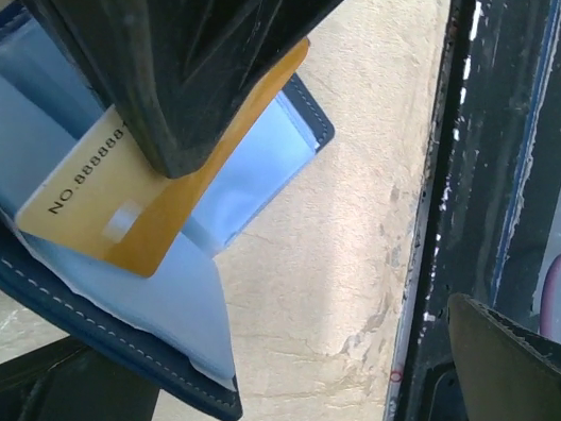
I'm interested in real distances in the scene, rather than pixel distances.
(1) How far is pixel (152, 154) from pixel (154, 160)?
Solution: 0.3 cm.
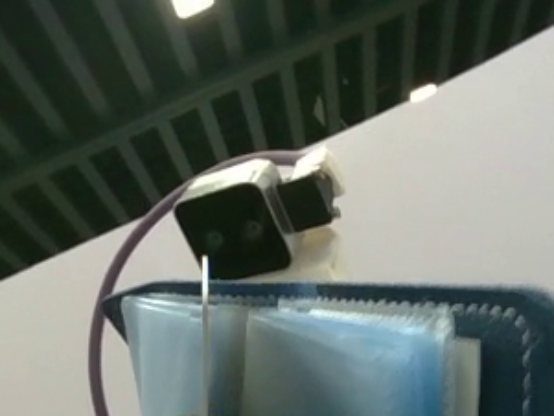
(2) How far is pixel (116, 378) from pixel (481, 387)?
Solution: 71.0 cm.
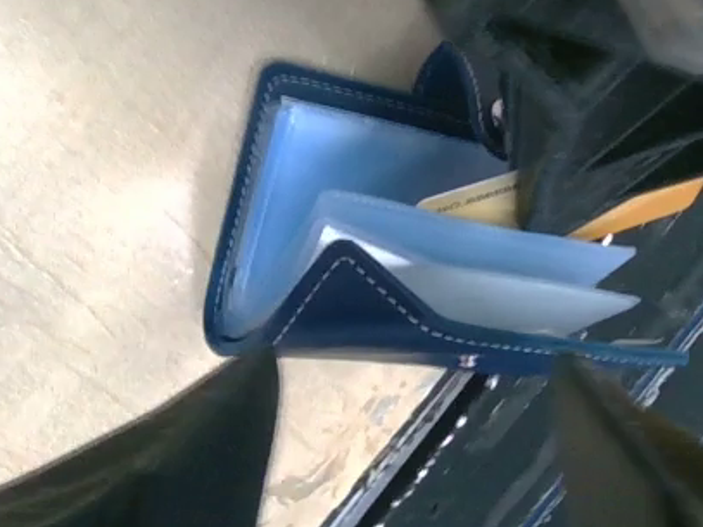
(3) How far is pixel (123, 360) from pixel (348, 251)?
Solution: 8.9 cm.
